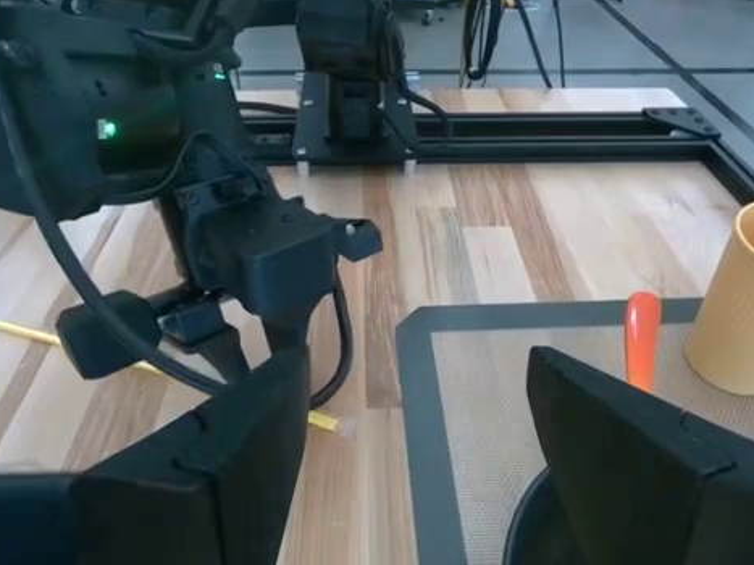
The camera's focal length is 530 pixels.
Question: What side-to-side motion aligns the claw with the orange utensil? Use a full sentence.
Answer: With respect to the gripper tips, the lateral displacement of the orange utensil is 11.5 centimeters to the right.

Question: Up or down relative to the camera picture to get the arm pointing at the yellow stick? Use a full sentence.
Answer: Judging by the wrist camera, the tool tip reaches alignment with the yellow stick by moving down.

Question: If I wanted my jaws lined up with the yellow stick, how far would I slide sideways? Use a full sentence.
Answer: Seen from the wrist camera, the yellow stick is offset from the fingertips by 4.1 centimeters to the left.

